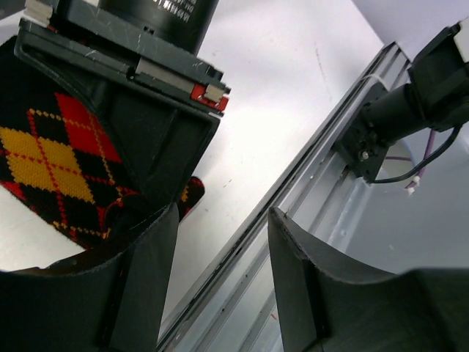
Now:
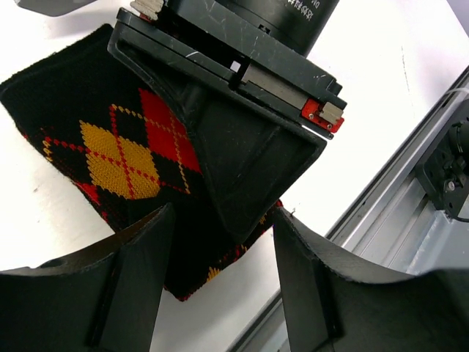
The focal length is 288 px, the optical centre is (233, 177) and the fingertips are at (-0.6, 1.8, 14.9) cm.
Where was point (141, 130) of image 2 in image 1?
[61, 130]
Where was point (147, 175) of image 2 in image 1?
[70, 170]
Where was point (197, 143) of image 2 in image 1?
[110, 131]
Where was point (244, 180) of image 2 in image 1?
[159, 162]
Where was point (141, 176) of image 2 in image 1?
[63, 170]
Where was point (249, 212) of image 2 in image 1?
[170, 190]
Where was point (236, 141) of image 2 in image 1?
[147, 127]
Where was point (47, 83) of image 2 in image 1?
out of view
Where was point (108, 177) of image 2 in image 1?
[30, 174]
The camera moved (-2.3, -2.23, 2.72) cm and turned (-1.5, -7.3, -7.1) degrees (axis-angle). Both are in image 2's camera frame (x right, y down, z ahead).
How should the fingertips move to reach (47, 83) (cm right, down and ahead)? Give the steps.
Match in image 1: out of view, so can't triangulate
Estimated depth ≈ 15.0 cm
Right of the camera ≈ -9.8 cm
Down from the camera ≈ -5.0 cm
From the fingertips = (right, down, depth) − fingertips = (-9.8, -5.0, 15.0) − (-0.6, 1.8, 14.9) = (-9.2, -6.8, 0.1) cm
Between the fingers? no
